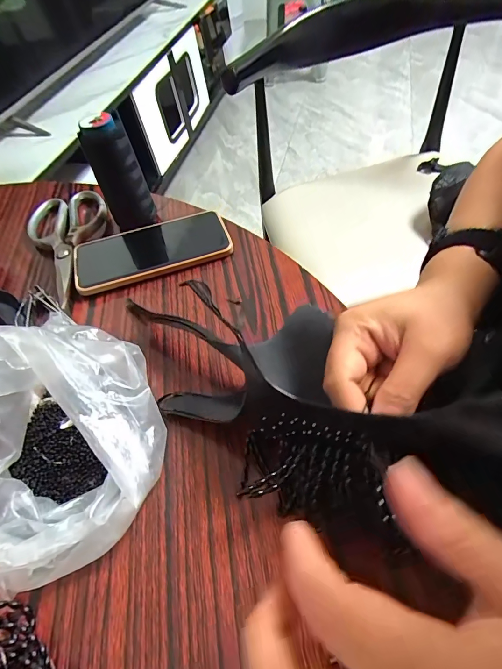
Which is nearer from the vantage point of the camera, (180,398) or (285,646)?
(285,646)

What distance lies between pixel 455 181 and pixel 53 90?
1.247 meters

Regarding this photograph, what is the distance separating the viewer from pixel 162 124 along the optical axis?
1822 mm

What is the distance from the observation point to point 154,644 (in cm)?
19.9

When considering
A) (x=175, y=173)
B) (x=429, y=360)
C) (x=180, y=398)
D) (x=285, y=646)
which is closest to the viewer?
(x=285, y=646)

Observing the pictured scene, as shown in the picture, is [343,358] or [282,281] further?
[282,281]

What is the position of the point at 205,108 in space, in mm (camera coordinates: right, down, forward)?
(-289, -1446, 2392)

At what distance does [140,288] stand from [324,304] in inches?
7.31

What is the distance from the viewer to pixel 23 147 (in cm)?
108.6

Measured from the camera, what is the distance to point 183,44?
2.006 meters

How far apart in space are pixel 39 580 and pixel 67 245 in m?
0.317

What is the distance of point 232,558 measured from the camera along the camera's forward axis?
0.218 metres

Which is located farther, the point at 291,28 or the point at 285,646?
the point at 291,28

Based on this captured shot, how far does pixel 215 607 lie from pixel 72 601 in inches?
3.45

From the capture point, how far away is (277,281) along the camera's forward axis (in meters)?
0.361

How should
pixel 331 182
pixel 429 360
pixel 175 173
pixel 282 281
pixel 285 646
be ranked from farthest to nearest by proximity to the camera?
1. pixel 175 173
2. pixel 331 182
3. pixel 282 281
4. pixel 429 360
5. pixel 285 646

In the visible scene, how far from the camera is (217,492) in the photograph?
245 mm

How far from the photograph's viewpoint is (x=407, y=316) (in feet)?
0.684

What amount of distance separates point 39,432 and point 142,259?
258mm

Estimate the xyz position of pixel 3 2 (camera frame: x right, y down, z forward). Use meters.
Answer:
(-0.390, -0.523, 0.598)

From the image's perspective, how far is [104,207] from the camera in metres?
0.438

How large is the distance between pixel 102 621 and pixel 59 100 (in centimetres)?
155.1

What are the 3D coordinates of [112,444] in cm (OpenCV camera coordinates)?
(-8.6, 6.8, 22.7)
